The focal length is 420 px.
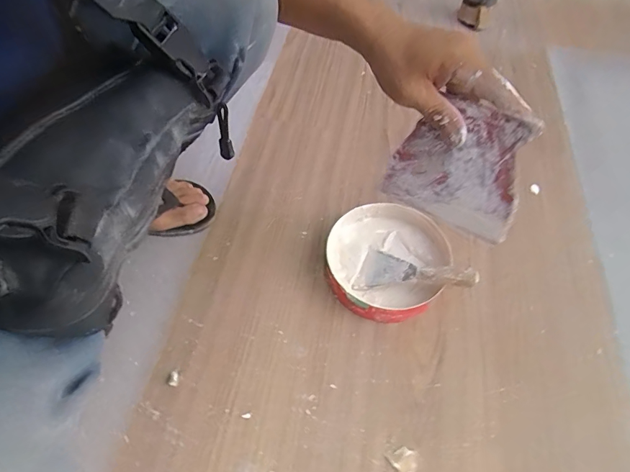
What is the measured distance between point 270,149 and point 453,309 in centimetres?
41.7

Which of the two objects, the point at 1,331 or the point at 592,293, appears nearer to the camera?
the point at 1,331

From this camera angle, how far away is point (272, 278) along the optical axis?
620 mm

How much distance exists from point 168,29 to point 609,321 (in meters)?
0.671

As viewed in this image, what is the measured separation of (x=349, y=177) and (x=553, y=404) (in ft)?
1.493

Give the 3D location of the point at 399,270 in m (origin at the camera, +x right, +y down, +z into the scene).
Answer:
(0.120, 0.049, 0.589)

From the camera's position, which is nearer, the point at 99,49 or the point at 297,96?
the point at 99,49

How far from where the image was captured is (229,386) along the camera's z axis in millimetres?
525

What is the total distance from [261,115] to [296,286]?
0.363 meters

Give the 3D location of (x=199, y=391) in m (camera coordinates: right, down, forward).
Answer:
(-0.145, 0.194, 0.521)

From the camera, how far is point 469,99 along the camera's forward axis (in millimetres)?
361

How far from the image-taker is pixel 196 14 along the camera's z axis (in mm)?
324

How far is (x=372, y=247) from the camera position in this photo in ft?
2.092

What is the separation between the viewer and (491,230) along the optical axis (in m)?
0.373

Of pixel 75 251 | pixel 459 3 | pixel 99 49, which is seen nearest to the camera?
pixel 75 251

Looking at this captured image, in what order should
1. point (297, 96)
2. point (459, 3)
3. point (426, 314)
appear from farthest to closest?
point (459, 3)
point (297, 96)
point (426, 314)

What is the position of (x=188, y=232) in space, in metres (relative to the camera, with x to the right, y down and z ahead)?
(-0.195, -0.005, 0.646)

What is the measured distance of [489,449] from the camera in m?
0.489

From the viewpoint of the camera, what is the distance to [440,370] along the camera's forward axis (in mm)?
543

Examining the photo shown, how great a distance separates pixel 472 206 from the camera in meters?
0.381

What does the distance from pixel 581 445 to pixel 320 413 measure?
0.318 m

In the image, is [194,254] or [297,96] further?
[297,96]

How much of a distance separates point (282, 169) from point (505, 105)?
0.450m
